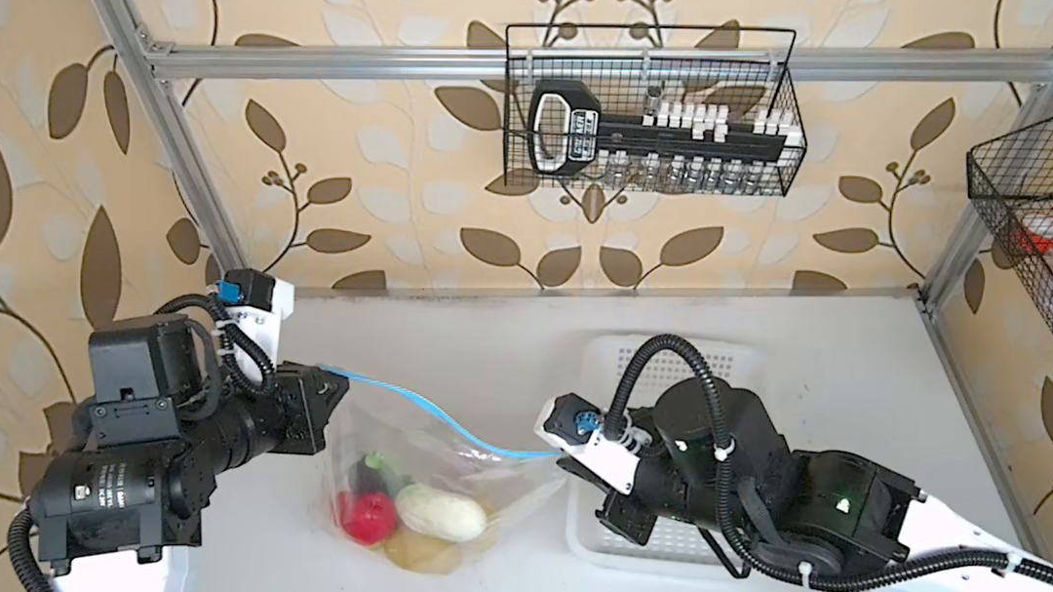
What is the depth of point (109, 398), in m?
0.449
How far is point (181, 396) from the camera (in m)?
0.478
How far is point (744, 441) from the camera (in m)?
0.463
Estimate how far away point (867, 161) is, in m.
1.065
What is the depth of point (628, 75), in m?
0.924
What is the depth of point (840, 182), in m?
1.091
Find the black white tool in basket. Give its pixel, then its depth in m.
(567, 136), 0.857 m
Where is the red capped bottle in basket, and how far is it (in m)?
(1042, 233), 0.821 m
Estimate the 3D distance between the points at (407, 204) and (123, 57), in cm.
40.8
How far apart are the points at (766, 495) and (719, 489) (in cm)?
3.6
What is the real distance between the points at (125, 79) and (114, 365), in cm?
67.4
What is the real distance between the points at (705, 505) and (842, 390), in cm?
70.7
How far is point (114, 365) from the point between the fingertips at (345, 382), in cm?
22.8
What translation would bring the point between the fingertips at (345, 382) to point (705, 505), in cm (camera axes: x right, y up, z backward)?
29.2, -8.0, 16.7
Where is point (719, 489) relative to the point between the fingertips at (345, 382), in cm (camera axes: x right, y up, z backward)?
29.7, -6.6, 18.5
